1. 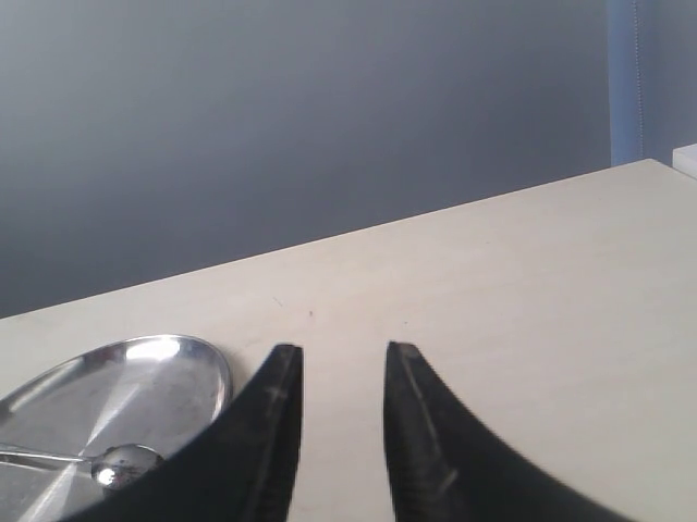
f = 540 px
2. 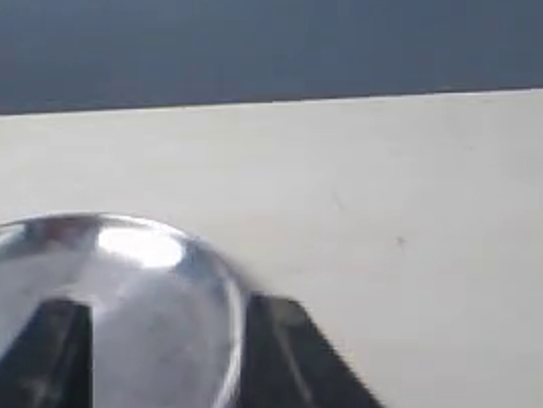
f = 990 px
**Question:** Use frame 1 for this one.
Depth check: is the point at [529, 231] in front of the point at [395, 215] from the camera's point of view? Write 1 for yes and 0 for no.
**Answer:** 1

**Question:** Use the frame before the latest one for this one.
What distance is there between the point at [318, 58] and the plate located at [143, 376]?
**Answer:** roughly 54.5 centimeters

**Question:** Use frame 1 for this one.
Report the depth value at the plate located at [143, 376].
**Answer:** roughly 51.5 centimeters

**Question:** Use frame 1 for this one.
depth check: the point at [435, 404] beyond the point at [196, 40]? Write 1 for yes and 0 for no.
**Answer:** 0

